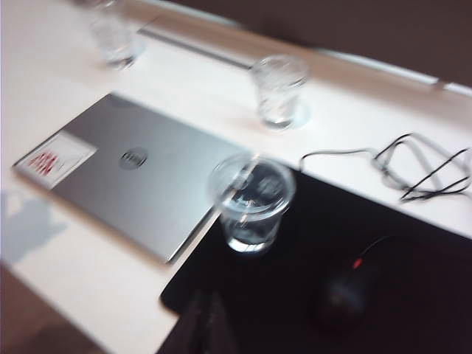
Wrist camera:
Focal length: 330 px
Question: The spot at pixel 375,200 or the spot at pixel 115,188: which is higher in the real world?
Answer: The spot at pixel 115,188 is higher.

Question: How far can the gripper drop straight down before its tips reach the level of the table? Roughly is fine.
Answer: I'd estimate 13 inches.

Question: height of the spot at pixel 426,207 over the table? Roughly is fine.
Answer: Its height is 0 inches.

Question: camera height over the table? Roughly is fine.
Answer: It's 17 inches up.

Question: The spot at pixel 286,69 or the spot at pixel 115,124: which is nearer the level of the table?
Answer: It's the spot at pixel 115,124.

